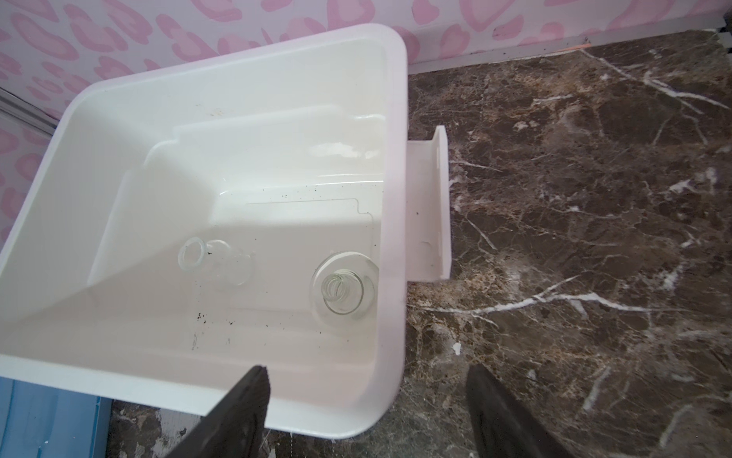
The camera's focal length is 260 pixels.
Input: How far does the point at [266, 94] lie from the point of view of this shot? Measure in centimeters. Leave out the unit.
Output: 23
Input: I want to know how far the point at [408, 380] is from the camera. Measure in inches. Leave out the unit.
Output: 11
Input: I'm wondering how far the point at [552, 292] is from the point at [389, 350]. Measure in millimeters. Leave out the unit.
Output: 224
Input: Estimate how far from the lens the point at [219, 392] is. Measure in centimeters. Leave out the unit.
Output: 14
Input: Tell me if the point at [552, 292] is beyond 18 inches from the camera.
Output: no
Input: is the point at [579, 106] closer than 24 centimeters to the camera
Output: no
